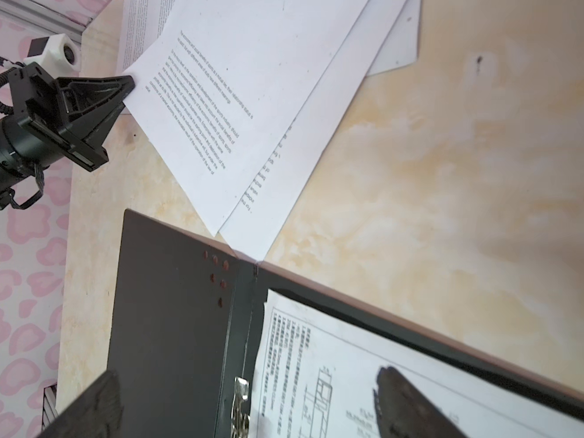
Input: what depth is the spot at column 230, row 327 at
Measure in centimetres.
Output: 23.6 centimeters
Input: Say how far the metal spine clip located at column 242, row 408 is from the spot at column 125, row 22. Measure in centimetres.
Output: 47.2 centimeters
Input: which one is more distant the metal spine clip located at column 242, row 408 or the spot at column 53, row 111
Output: The spot at column 53, row 111
